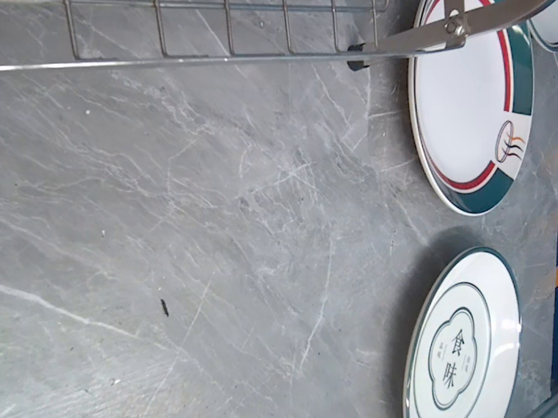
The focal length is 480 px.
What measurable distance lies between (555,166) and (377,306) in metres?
0.35

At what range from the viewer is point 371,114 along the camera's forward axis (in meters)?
0.35

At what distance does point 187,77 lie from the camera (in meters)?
0.25

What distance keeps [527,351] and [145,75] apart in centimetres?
53.1

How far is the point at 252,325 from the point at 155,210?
0.09 metres

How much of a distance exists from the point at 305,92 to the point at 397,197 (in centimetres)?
12.0

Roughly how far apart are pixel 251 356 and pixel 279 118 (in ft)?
0.45

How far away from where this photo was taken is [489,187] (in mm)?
441

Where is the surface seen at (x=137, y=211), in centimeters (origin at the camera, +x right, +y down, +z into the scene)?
(-7.0, 0.1, 23.8)

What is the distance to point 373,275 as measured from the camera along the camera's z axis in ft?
1.19

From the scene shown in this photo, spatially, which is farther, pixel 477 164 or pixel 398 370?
pixel 477 164

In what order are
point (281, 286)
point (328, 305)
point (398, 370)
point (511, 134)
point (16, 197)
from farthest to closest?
point (511, 134) > point (398, 370) > point (328, 305) > point (281, 286) > point (16, 197)

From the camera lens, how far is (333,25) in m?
0.32

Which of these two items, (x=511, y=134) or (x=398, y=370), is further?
(x=511, y=134)

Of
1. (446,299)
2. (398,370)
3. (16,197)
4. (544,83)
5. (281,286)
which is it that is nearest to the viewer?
(16,197)

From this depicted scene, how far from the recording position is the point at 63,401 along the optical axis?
21.9 centimetres

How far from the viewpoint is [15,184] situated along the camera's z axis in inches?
7.97

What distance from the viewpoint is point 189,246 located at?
259mm

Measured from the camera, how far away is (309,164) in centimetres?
31.3

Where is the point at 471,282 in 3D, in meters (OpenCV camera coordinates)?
(0.181, 0.065, 0.449)

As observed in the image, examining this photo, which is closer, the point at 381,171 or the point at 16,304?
the point at 16,304

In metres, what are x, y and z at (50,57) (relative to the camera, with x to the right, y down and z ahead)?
(-0.098, -0.061, 0.210)

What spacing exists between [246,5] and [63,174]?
0.13 metres
